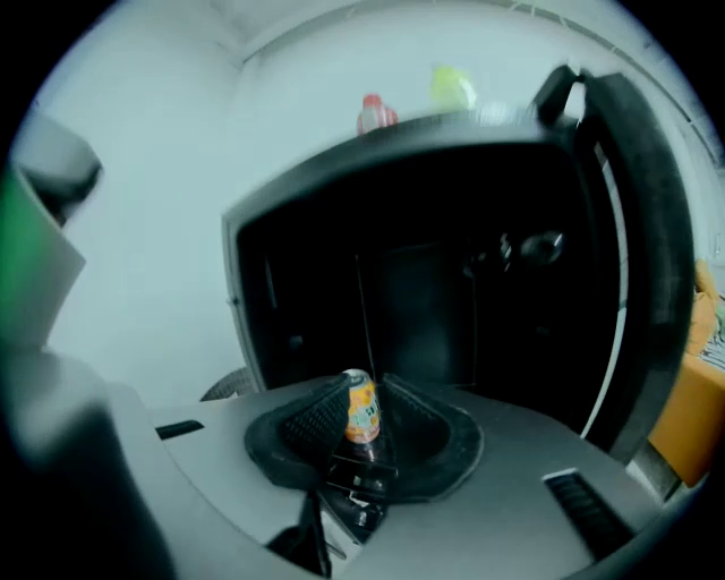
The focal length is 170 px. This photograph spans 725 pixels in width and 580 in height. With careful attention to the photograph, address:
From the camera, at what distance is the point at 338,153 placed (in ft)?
0.357

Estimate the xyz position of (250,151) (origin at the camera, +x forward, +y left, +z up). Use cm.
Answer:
(57.4, 53.5, 65.3)

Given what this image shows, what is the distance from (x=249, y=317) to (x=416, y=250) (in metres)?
0.361

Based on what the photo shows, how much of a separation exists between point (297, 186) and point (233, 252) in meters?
0.108

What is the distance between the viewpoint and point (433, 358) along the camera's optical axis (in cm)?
41.4

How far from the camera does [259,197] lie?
0.459 ft

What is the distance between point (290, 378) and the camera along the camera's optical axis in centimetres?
21.1

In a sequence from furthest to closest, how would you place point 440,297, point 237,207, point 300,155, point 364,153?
point 300,155 > point 440,297 > point 237,207 > point 364,153

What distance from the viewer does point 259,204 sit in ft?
0.462

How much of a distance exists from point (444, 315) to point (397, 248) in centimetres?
20.1

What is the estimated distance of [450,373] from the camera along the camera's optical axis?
1.328ft

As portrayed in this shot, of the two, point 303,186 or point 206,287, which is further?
point 206,287

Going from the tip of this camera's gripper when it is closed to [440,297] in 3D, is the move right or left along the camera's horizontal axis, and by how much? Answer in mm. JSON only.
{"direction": "right", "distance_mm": 186}

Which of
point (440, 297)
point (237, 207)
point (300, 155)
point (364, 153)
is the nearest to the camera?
point (364, 153)

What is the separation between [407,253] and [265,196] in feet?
1.084

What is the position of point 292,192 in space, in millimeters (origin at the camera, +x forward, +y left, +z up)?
(127, 62, 84)

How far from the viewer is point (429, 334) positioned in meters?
0.410

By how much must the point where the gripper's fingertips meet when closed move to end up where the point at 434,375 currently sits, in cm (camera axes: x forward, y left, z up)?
(31.2, -19.3, -17.6)

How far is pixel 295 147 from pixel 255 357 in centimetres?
74.3

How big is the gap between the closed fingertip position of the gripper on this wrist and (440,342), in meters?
0.365

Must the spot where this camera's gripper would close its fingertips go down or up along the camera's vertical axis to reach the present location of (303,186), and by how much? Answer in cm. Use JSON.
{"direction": "up", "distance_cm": 13.9}

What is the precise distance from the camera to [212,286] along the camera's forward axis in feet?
1.948

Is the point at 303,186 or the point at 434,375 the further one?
the point at 434,375

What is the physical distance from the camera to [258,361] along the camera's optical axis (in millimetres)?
176

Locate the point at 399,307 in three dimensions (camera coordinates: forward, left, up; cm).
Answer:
(42.4, -8.4, -4.1)

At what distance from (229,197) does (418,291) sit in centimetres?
90.3
